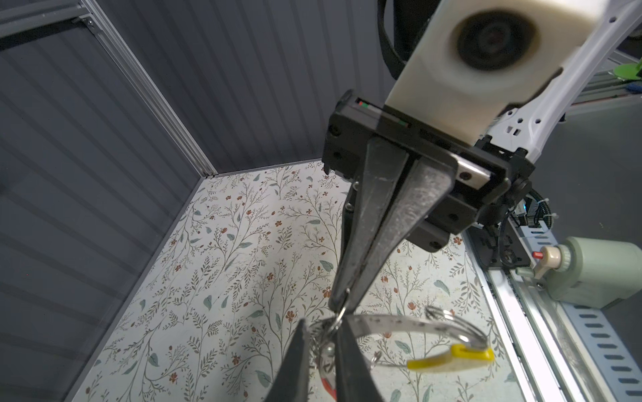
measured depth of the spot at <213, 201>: 67 centimeters
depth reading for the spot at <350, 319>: 10 centimeters
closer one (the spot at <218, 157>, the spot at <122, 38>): the spot at <122, 38>
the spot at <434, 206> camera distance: 11 centimeters
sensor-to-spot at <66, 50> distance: 47 centimeters
